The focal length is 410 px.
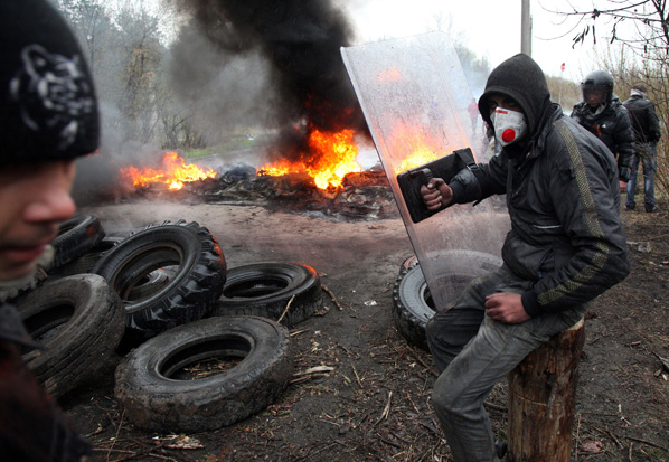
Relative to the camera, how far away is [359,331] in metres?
4.49

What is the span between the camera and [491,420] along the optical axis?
10.2 ft

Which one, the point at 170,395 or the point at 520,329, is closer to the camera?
the point at 520,329

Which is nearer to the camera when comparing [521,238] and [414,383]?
[521,238]

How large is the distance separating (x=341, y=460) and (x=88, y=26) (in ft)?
67.2

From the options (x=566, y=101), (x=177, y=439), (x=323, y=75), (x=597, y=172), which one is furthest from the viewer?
(x=566, y=101)

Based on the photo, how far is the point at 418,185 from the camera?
2.76 m

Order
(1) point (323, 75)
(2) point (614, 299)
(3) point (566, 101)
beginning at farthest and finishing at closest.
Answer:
(3) point (566, 101) > (1) point (323, 75) > (2) point (614, 299)

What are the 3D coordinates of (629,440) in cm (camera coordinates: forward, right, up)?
(280, 200, -142)

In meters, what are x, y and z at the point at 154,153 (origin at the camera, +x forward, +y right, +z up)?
(15.42, -6.70, 2.88)

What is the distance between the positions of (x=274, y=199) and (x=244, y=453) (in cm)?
871

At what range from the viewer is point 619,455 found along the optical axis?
2.68m

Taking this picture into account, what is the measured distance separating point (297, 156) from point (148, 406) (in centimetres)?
1130

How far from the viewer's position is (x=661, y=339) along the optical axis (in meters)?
3.96

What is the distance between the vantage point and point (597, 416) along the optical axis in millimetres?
3049

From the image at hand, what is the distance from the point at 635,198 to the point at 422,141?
8.78m

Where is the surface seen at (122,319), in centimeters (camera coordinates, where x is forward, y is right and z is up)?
(382, -196, -82)

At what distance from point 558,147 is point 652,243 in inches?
231

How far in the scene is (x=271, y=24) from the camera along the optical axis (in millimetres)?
13392

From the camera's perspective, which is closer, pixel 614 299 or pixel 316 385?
pixel 316 385

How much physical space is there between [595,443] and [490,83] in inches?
97.9

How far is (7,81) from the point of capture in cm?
74

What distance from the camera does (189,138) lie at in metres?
23.2
